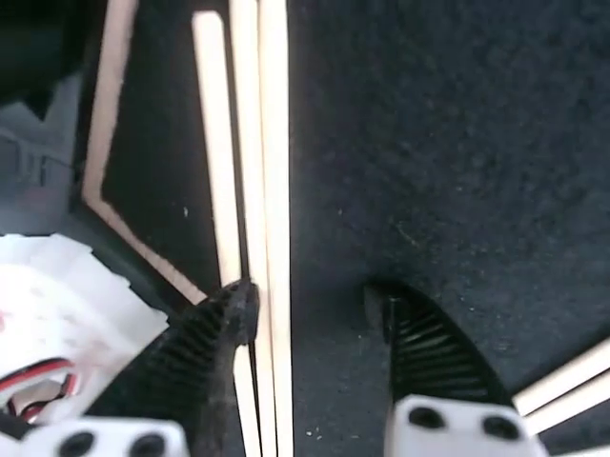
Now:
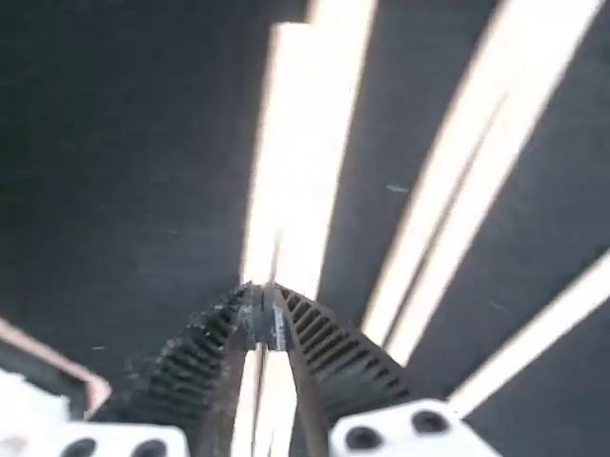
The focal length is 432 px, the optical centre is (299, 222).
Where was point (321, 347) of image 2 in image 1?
on the gripper
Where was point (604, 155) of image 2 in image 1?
out of view
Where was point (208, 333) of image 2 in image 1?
on the gripper
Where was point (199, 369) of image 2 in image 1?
on the gripper
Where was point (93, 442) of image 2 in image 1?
on the gripper
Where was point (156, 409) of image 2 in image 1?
on the gripper
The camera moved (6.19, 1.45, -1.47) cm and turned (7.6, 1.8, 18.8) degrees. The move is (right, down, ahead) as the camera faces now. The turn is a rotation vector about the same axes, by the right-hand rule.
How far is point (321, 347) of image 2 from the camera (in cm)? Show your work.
Match in image 1: it moves with the camera, so can't triangulate
Depth by eye ≈ 9.8 cm
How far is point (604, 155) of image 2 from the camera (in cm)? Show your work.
Match in image 1: out of view, so can't triangulate
Depth by eye ≈ 11.9 cm
